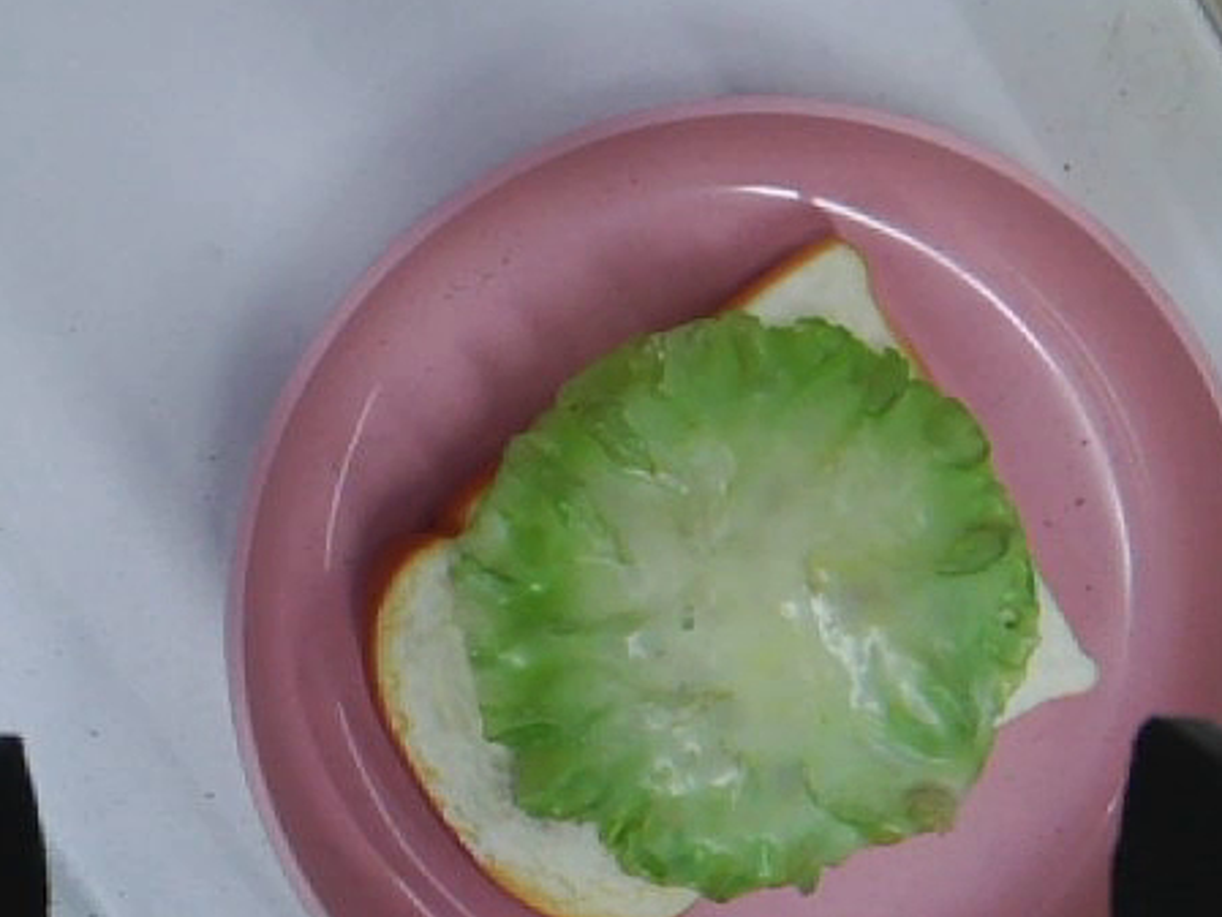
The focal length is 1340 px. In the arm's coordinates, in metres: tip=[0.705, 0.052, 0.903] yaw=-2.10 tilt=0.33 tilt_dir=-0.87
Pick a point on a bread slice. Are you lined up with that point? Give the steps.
Bread slice: at (428, 695)
Spot straight below the gripper: (483, 597)
Offset right in the picture ≈ -0.010 m
Offset up in the picture ≈ -0.021 m
Picture right, in the arm's axes = (cos(yaw), sin(yaw)) = (cos(-2.10), sin(-2.10)) = (-0.505, -0.863)
Picture up, in the arm's axes = (-sin(yaw), cos(yaw)) = (0.863, -0.505)
Move = offset right × picture right + offset up × picture up = -0.010 × (-0.505, -0.863) + (-0.021) × (0.863, -0.505) = (-0.013, 0.019) m
Target = tip + move = (0.705, 0.052) + (-0.013, 0.019) = (0.692, 0.071) m
Distance to move = √((-0.013)² + 0.019²) = 0.023 m
Lined up (within 0.02 m)? 0.023 ≥ 0.02, so no
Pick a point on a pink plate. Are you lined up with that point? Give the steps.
Pink plate: at (300, 502)
Spot straight below the gripper: (483, 597)
Offset right in the picture ≈ -0.035 m
Offset up in the picture ≈ 0.017 m
Picture right, in the arm's axes = (cos(yaw), sin(yaw)) = (cos(-2.10), sin(-2.10)) = (-0.505, -0.863)
Picture up, in the arm's axes = (-sin(yaw), cos(yaw)) = (0.863, -0.505)
Move = offset right × picture right + offset up × picture up = -0.035 × (-0.505, -0.863) + 0.017 × (0.863, -0.505) = (0.032, 0.022) m
Target = tip + move = (0.705, 0.052) + (0.032, 0.022) = (0.737, 0.074) m
Distance to move = √(0.032² + 0.022²) = 0.039 m
Lined up (within 0.02 m)? 0.039 ≥ 0.02, so no
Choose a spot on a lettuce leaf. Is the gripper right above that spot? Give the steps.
Lettuce leaf: at (747, 599)
Spot straight below the gripper: (483, 597)
Offset right in the picture ≈ 0.052 m
Offset up in the picture ≈ -0.001 m
Picture right, in the arm's axes = (cos(yaw), sin(yaw)) = (cos(-2.10), sin(-2.10)) = (-0.505, -0.863)
Picture up, in the arm's axes = (-sin(yaw), cos(yaw)) = (0.863, -0.505)
Move = offset right × picture right + offset up × picture up = 0.052 × (-0.505, -0.863) + (-0.001) × (0.863, -0.505) = (-0.027, -0.044) m
Target = tip + move = (0.705, 0.052) + (-0.027, -0.044) = (0.678, 0.008) m
Distance to move = √((-0.027)² + (-0.044)²) = 0.052 m
Lined up (within 0.02 m)? 0.052 ≥ 0.02, so no
